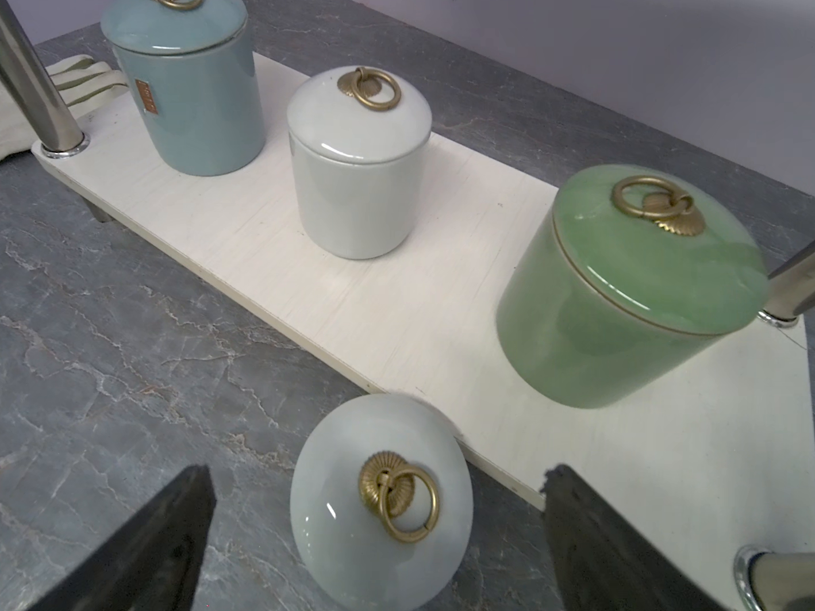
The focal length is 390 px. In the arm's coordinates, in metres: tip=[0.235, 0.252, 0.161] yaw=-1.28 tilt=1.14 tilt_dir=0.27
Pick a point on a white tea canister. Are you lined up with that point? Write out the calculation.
White tea canister: pixel (379, 490)
Going straight down, the gripper lands at: (365, 529)
Offset right in the picture ≈ 0.004 m
Offset up in the picture ≈ 0.011 m
Picture right, in the arm's axes = (cos(yaw), sin(yaw)) = (cos(-1.28), sin(-1.28)) = (0.287, -0.958)
Picture up, in the arm's axes = (-sin(yaw), cos(yaw)) = (0.958, 0.287)
Move = offset right × picture right + offset up × picture up = 0.004 × (0.287, -0.958) + 0.011 × (0.958, 0.287) = (0.012, -0.001) m
New position = tip + move = (0.235, 0.252) + (0.012, -0.001) = (0.247, 0.251) m
Length of the move = √(0.012² + (-0.001)²) = 0.012 m
Lined up (within 0.02 m)? 0.012 < 0.02, so yes
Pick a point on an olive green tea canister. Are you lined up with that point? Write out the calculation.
Olive green tea canister: pixel (640, 277)
Going straight down, the gripper lands at: (365, 529)
Offset right in the picture ≈ 0.094 m
Offset up in the picture ≈ 0.066 m
Picture right, in the arm's axes = (cos(yaw), sin(yaw)) = (cos(-1.28), sin(-1.28)) = (0.287, -0.958)
Picture up, in the arm's axes = (-sin(yaw), cos(yaw)) = (0.958, 0.287)
Move = offset right × picture right + offset up × picture up = 0.094 × (0.287, -0.958) + 0.066 × (0.958, 0.287) = (0.090, -0.071) m
New position = tip + move = (0.235, 0.252) + (0.090, -0.071) = (0.325, 0.181) m
Length of the move = √(0.090² + (-0.071)²) = 0.115 m
Lined up (within 0.02 m)? 0.115 ≥ 0.02, so no
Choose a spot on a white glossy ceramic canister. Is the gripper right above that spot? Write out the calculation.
White glossy ceramic canister: pixel (356, 114)
Going straight down, the gripper lands at: (365, 529)
Offset right in the picture ≈ -0.011 m
Offset up in the picture ≈ 0.148 m
Picture right, in the arm's axes = (cos(yaw), sin(yaw)) = (cos(-1.28), sin(-1.28)) = (0.287, -0.958)
Picture up, in the arm's axes = (-sin(yaw), cos(yaw)) = (0.958, 0.287)
Move = offset right × picture right + offset up × picture up = -0.011 × (0.287, -0.958) + 0.148 × (0.958, 0.287) = (0.139, 0.053) m
New position = tip + move = (0.235, 0.252) + (0.139, 0.053) = (0.374, 0.305) m
Length of the move = √(0.139² + 0.053²) = 0.149 m
Lined up (within 0.02 m)? 0.149 ≥ 0.02, so no
